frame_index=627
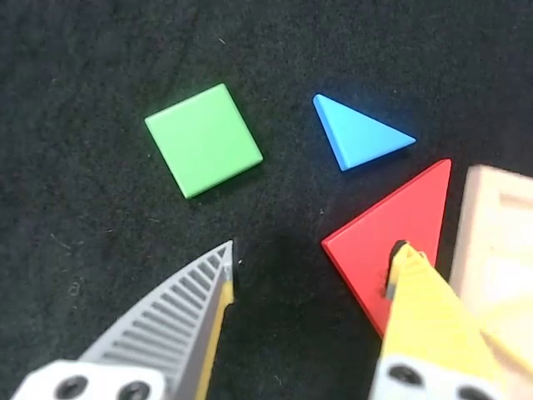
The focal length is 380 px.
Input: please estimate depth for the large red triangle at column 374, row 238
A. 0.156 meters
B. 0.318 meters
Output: A
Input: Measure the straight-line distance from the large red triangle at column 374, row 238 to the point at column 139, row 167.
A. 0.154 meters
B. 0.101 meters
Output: B
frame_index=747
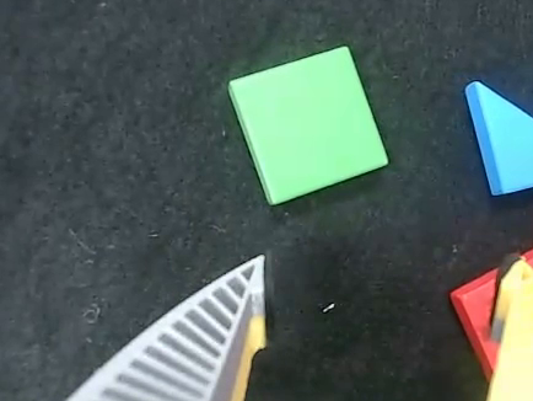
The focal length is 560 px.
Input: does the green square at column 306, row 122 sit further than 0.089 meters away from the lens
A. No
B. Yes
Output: B
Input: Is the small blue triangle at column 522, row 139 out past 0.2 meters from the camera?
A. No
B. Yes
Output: A
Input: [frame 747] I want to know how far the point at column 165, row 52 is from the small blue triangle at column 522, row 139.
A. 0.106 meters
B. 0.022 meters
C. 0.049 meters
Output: A
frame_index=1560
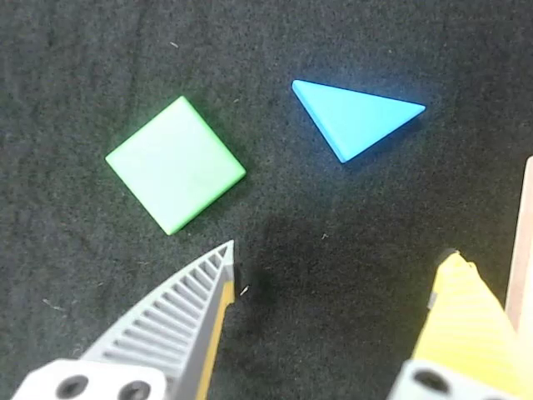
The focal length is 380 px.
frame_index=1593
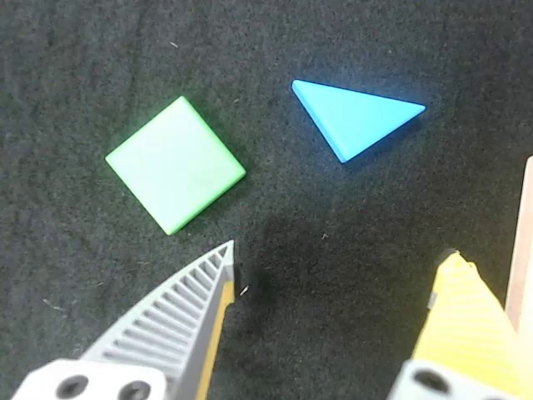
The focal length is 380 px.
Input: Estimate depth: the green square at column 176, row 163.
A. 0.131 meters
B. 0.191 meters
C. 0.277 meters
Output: A
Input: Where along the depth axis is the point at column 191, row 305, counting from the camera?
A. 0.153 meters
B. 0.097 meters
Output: B
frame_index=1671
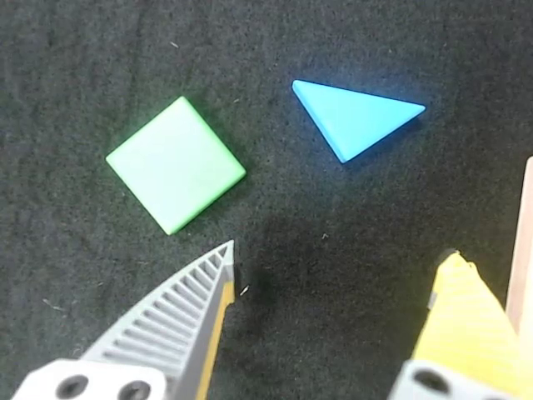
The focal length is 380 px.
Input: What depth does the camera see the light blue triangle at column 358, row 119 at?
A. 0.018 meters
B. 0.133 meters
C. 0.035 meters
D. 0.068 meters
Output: B
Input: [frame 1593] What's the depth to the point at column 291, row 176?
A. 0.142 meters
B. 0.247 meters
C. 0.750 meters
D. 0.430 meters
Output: A
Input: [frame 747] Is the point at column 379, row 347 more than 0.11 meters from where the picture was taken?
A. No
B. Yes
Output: B
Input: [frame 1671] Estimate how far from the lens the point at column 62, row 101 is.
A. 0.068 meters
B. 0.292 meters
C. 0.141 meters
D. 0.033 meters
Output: C
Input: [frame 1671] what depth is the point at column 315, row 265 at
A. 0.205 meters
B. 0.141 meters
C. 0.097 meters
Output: B
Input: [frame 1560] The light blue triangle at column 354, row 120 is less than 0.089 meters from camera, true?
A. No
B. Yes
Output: A
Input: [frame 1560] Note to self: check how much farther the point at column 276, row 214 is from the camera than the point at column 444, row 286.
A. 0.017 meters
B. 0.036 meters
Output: B
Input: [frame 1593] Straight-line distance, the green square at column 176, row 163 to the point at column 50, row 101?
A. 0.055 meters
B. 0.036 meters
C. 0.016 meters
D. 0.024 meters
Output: A
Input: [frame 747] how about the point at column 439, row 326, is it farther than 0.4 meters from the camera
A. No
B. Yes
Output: A
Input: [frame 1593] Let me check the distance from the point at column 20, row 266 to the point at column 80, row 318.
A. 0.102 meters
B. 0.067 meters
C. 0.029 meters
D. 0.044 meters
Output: C
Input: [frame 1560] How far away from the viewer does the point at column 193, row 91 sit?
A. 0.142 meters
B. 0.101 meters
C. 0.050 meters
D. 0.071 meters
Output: A
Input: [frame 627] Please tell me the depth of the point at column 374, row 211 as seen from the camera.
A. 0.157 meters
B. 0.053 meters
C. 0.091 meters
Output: A
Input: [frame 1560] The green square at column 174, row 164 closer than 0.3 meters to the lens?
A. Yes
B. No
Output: A
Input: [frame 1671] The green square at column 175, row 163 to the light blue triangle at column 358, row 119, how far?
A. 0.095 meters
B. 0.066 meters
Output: B
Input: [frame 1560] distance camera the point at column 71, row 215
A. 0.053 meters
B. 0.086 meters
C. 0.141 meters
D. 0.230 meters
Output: C
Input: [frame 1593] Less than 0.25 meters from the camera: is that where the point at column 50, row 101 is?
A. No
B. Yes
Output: B
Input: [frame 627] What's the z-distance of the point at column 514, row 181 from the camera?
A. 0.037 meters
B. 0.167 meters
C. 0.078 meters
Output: B
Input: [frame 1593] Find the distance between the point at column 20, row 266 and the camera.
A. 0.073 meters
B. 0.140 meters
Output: B
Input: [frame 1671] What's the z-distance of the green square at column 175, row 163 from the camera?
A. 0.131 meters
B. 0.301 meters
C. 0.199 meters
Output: A
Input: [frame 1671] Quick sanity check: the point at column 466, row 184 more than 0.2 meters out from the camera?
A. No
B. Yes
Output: A
